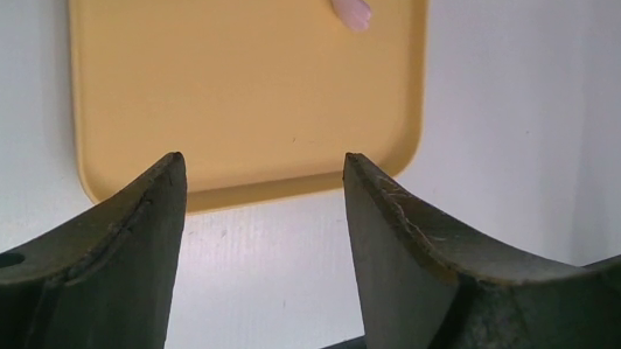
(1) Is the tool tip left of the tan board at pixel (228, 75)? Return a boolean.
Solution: false
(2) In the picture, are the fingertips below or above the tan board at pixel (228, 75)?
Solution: below
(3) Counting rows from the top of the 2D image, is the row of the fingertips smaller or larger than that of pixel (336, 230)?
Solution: smaller
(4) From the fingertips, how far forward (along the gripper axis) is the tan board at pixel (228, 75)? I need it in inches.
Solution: 4.4
